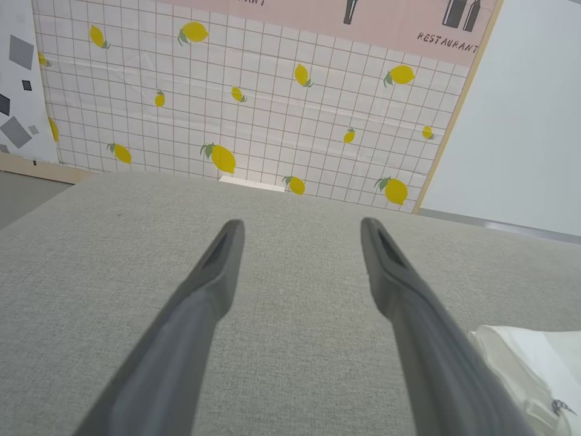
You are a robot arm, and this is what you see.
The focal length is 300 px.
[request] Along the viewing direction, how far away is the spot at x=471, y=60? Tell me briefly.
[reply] About 79.3cm from the camera.
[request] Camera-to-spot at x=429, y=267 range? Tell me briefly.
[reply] It's about 34.8cm away.
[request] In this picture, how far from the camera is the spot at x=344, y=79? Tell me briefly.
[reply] About 83.1cm from the camera.
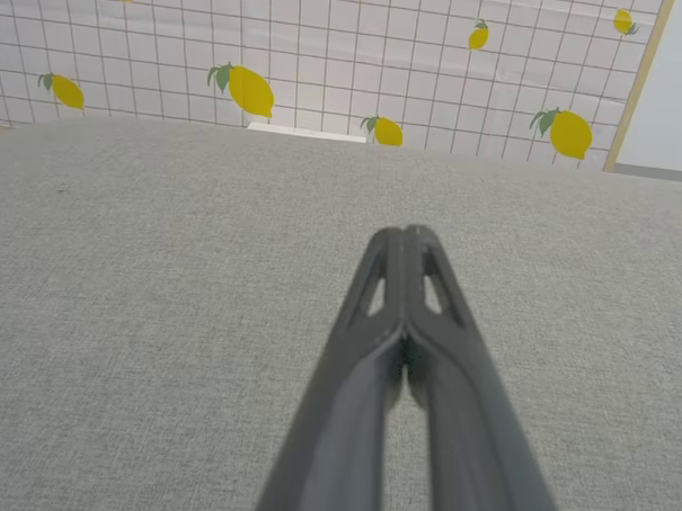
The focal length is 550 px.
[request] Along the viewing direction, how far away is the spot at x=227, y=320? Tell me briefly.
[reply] About 29.3cm from the camera.
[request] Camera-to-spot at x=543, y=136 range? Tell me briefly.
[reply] It's about 97.7cm away.
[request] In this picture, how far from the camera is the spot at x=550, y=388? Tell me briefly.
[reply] About 26.8cm from the camera.
